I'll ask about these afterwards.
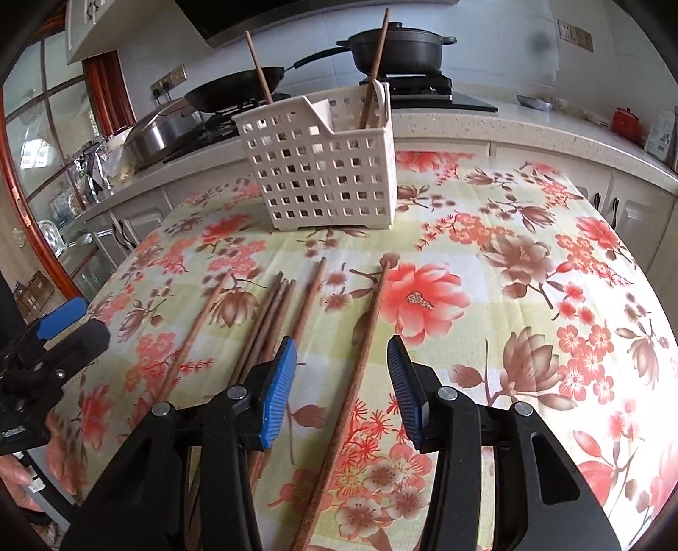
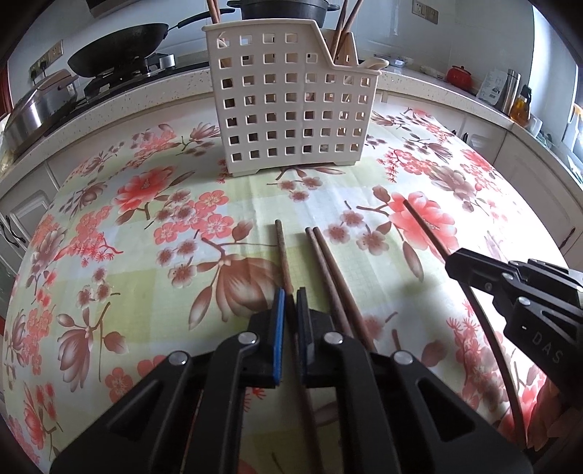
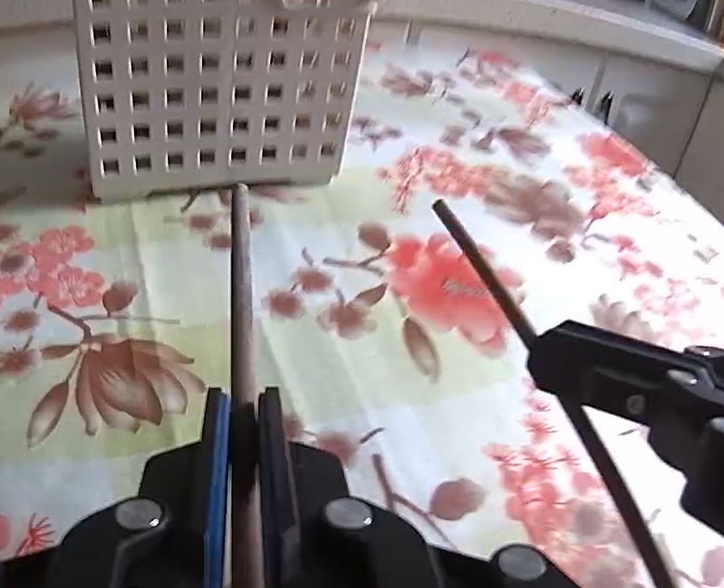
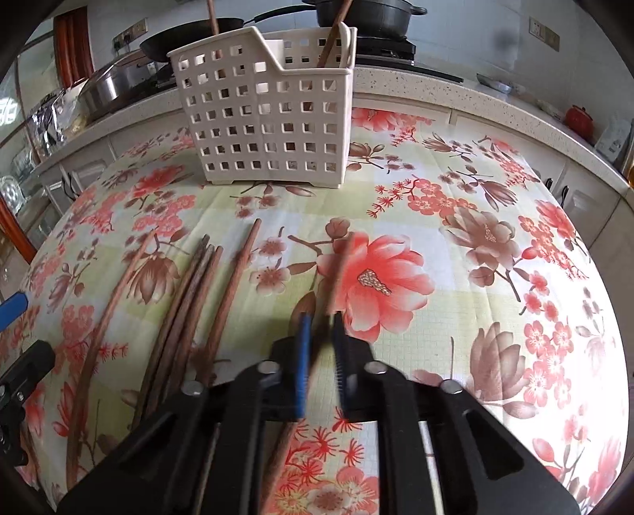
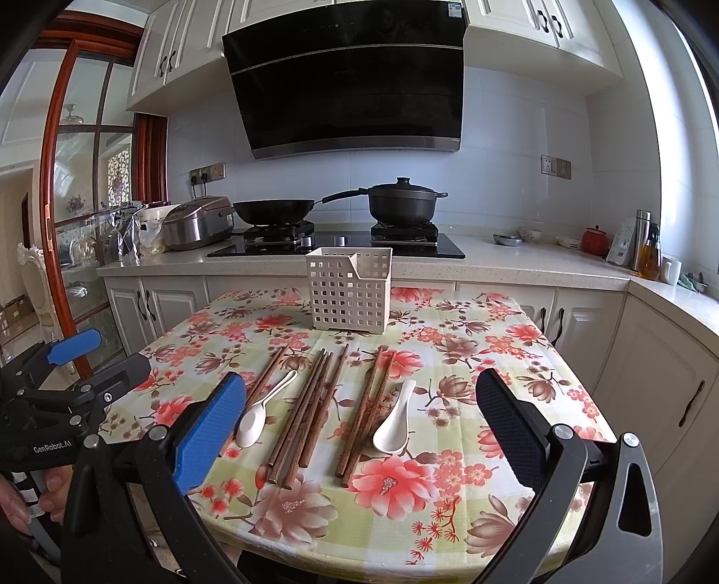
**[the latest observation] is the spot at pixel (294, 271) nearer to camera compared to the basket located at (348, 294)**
no

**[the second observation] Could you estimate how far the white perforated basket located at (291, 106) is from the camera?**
167 millimeters

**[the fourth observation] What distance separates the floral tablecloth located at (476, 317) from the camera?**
130 millimeters

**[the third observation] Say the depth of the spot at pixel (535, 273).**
300 millimeters

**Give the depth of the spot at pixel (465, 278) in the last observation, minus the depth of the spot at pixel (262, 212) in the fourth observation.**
435 millimeters

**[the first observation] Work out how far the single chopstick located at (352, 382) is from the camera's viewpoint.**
156 millimeters

